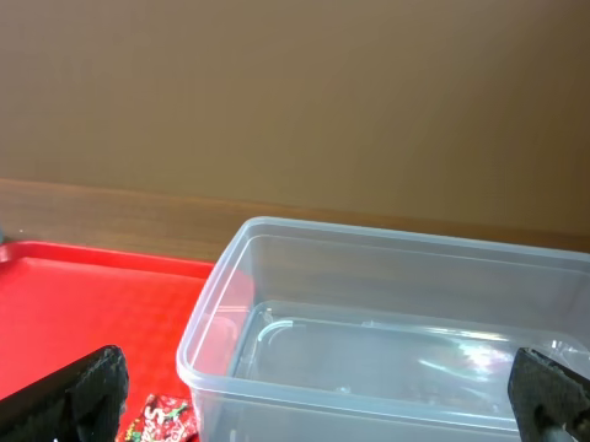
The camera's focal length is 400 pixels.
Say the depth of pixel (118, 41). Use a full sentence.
From where the picture was taken, pixel (118, 41) is about 54.4 cm away.
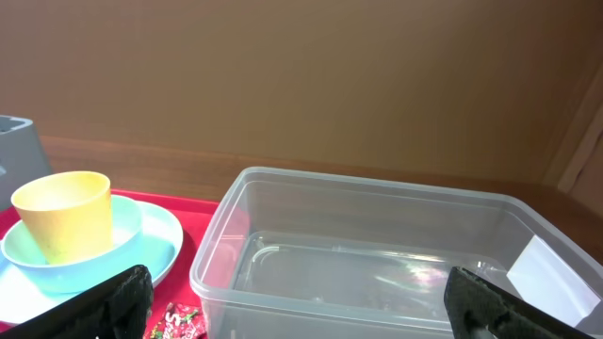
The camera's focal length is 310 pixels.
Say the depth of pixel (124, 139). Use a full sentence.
From where the picture was taken, pixel (124, 139) is about 62.1 cm away.
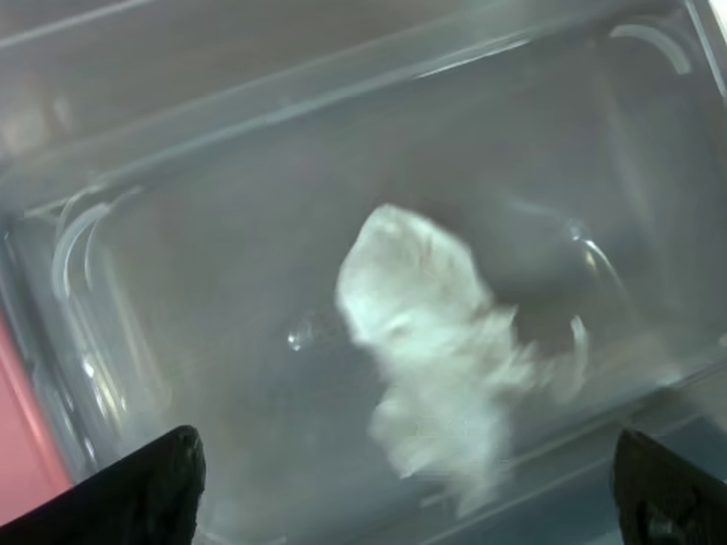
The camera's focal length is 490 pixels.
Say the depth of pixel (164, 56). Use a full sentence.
From where the picture was taken, pixel (164, 56) is about 19.5 cm away.
